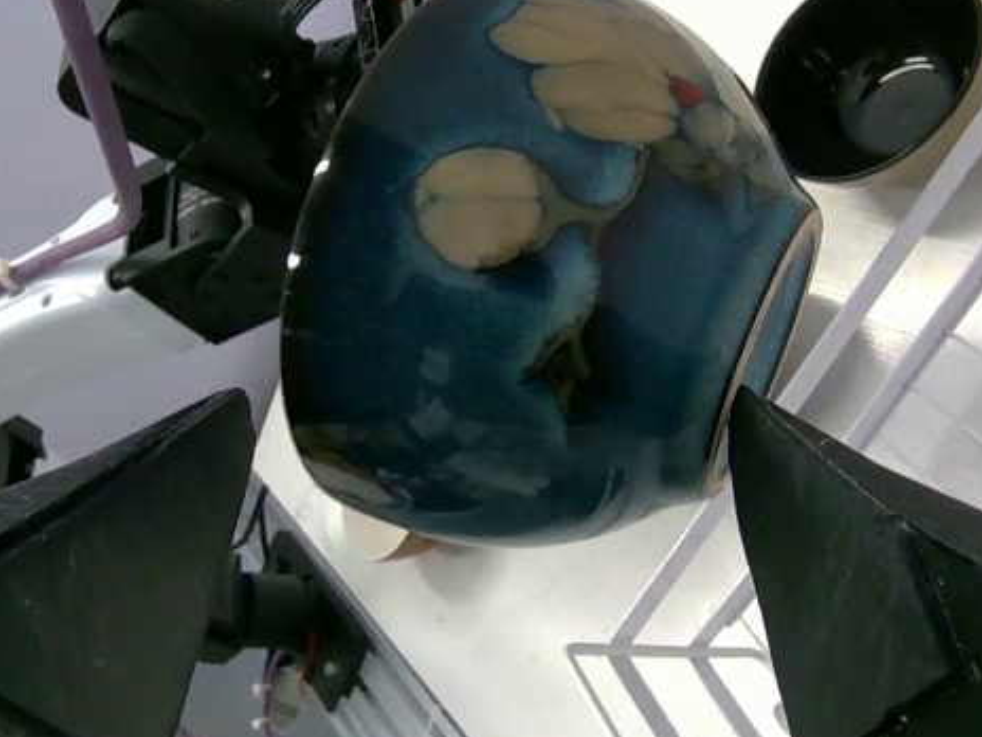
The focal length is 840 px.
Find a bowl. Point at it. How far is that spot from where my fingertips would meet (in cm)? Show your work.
Where the fingertips would meet: pixel (486, 410), depth ≈ 14.9 cm
Bowl: pixel (557, 236), depth ≈ 12.6 cm
Ahead = object depth − fingertip depth = 12.6 − 14.9 = -2.3 cm
Right of the fingertips ≈ 1.2 cm
Down from the fingertips ≈ -2.9 cm
Straight-line distance = √(ahead² + right² + down²) = √((-2.3)² + 1.2² + (-2.9)²) = 3.9 cm
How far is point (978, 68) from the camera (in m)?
0.345
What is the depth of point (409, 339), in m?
0.125
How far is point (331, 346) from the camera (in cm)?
12.7
